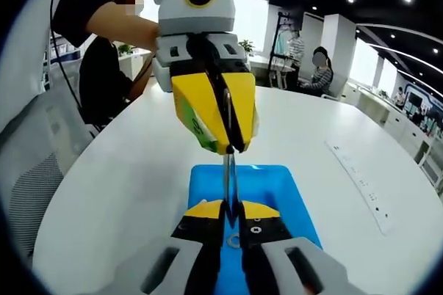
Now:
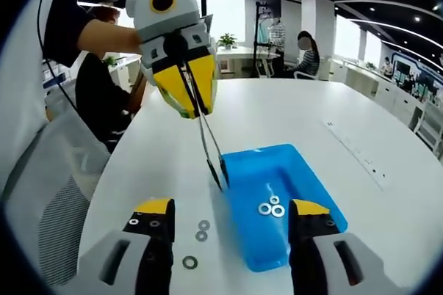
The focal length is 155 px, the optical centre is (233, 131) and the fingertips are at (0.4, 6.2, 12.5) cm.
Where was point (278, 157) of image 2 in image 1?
[269, 178]
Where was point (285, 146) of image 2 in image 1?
[279, 167]
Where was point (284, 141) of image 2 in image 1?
[280, 162]
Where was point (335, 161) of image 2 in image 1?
[335, 192]
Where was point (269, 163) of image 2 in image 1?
[257, 183]
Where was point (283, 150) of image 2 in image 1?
[276, 172]
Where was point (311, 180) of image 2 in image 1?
[298, 208]
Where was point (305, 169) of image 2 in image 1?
[294, 196]
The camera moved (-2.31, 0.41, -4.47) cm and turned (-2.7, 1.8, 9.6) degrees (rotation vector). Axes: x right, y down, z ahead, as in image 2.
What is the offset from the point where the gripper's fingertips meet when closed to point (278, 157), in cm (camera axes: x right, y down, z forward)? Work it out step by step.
Same point in image 1: (269, 178)
Lens distortion: small
Corrected for the turn = (269, 178) rotated by (2.7, -1.8, -9.6) degrees = (270, 164)
Parallax in x = 270 - 278 = -8 px, too small to triangulate
Depth by eye ≈ 25.3 cm
Right of the camera ≈ 7.6 cm
Down from the camera ≈ 4.4 cm
From the fingertips = (right, down, depth) - fingertips = (7.6, 4.4, 25.3) - (0.4, 6.2, 12.5) = (7.2, -1.8, 12.8) cm
Would closing now pinch that exact spot? no
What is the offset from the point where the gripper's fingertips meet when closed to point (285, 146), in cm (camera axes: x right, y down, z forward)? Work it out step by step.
Same point in image 1: (279, 167)
Lens distortion: small
Corrected for the turn = (279, 167) rotated by (2.7, -1.8, -9.6) degrees = (278, 152)
Parallax in x = 278 - 285 = -7 px, too small to triangulate
Depth by eye ≈ 24.5 cm
Right of the camera ≈ 8.6 cm
Down from the camera ≈ 2.5 cm
From the fingertips = (right, down, depth) - fingertips = (8.6, 2.5, 24.5) - (0.4, 6.2, 12.5) = (8.2, -3.7, 12.0) cm
Would closing now pinch that exact spot? no
